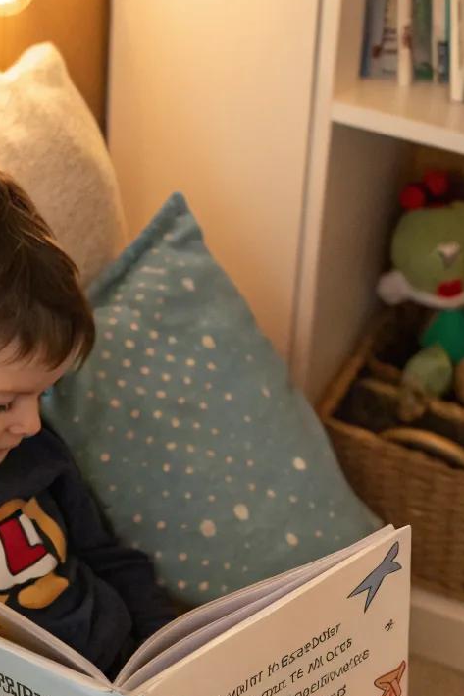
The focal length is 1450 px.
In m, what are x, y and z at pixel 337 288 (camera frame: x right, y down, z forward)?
(0.13, -0.07, 1.81)

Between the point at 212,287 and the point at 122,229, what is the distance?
13cm

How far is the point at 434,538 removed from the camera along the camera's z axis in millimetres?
1749

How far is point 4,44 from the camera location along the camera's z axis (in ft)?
5.23

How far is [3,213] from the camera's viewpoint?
122 centimetres

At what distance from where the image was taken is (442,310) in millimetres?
1852

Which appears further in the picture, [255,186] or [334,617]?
[255,186]

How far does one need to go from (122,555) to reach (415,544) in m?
0.49

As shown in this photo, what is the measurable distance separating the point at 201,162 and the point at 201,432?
0.41m

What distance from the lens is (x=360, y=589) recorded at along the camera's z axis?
3.67ft

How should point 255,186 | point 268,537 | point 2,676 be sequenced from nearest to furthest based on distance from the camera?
point 2,676, point 268,537, point 255,186

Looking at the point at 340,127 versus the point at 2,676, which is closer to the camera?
the point at 2,676

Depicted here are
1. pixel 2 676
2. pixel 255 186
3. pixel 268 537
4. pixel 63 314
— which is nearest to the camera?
pixel 2 676

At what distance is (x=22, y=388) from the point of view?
47.2 inches

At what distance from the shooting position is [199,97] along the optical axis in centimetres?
172

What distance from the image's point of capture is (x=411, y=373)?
1795mm

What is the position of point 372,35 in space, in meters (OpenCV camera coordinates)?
(0.16, -0.35, 1.70)

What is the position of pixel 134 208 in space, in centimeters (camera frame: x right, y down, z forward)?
(-12, -17, 183)

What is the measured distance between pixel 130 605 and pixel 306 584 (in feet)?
1.22

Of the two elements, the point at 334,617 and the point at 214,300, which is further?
the point at 214,300

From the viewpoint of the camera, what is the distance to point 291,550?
1.46 metres

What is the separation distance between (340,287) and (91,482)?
1.68 ft

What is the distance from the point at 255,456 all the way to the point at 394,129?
1.31ft
